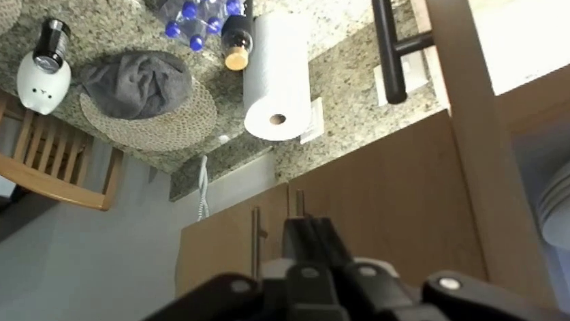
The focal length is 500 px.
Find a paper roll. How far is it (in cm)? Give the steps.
Location: (277, 71)
Endpoints: (273, 13), (278, 139)
Apparent size = √((278 - 273)² + (139 - 13)²) = 126 px
Physical size ≈ 30.8 cm
Depth = focal length × physical size / apparent size = 500 × 30.8 / 126 = 122.2 cm
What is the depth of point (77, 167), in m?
1.721
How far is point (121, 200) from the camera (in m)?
1.880
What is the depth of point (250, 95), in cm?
114.1
